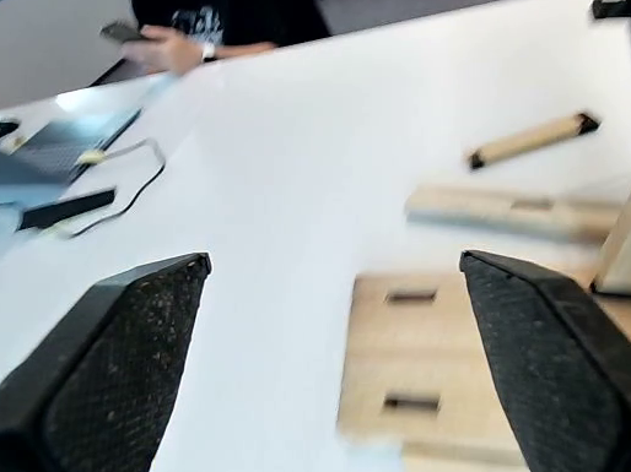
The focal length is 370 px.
pixel (625, 303) distance from lens	23.1 cm
farther from camera (pixel (66, 215) vs pixel (160, 368))	pixel (66, 215)
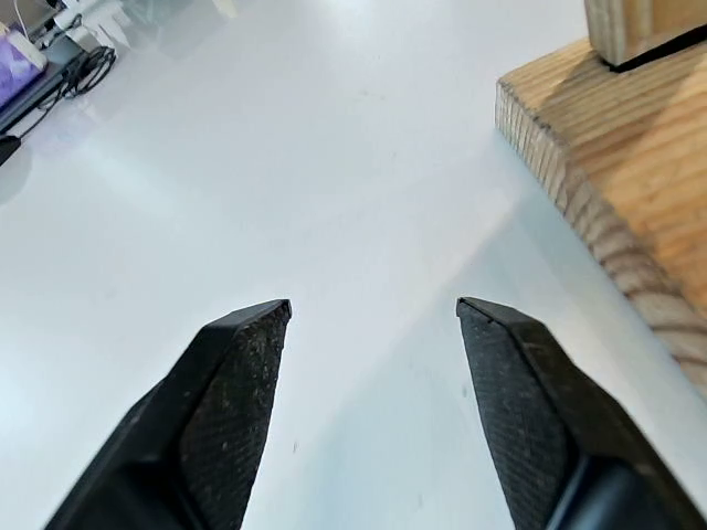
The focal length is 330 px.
pixel (251, 436) distance from lens	7.6 cm
farther from camera (pixel (552, 189) vs pixel (499, 371))	pixel (552, 189)
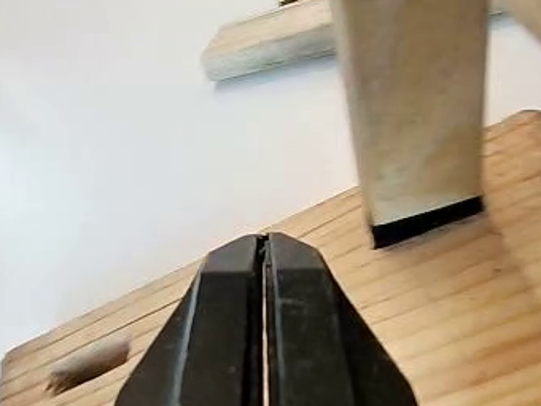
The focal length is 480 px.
pixel (212, 386) distance from lens	5.9 cm
farther from camera (pixel (250, 61) vs pixel (8, 379))	pixel (250, 61)
